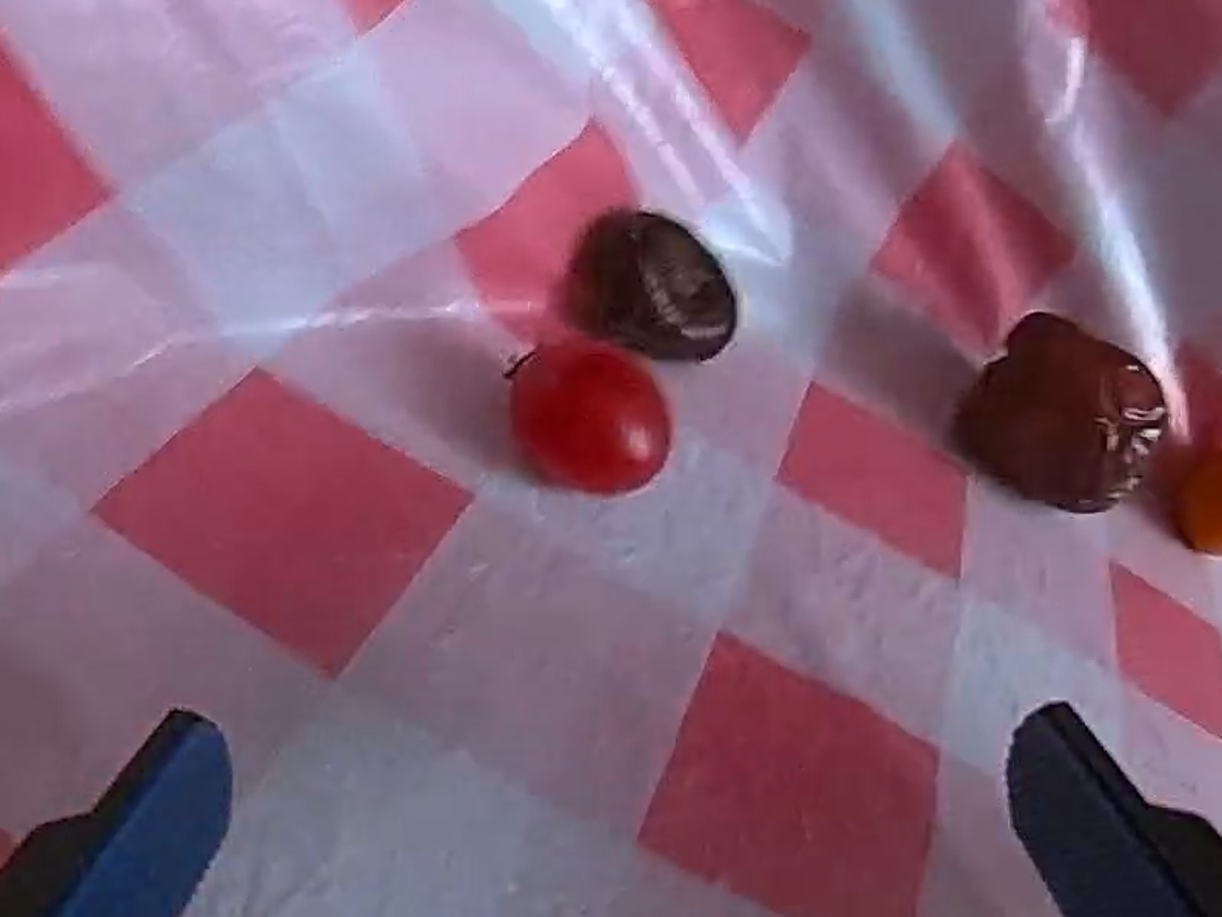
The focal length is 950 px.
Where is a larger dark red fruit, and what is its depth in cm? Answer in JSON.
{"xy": [1059, 414], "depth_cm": 25.7}
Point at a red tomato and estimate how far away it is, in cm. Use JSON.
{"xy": [591, 419], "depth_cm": 19.4}
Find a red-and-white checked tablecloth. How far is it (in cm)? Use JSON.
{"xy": [348, 519], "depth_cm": 17.6}
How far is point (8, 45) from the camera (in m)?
0.120
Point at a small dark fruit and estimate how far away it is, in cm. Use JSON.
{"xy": [651, 283], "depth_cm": 23.9}
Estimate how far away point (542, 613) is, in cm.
17.8
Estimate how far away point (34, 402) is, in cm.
16.1
